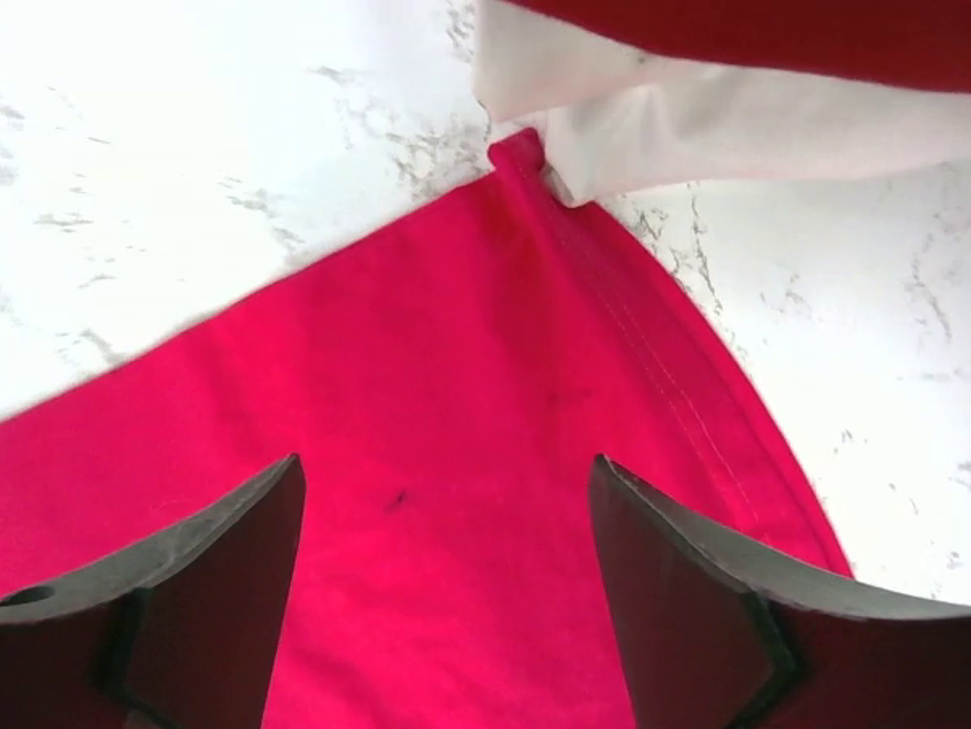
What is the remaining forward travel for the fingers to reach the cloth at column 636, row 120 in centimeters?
Approx. 9.4 cm.
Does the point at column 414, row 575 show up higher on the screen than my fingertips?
No.
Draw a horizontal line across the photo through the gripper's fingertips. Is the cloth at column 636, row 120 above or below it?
Above.
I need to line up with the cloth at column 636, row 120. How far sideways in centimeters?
5.5 cm to the right.
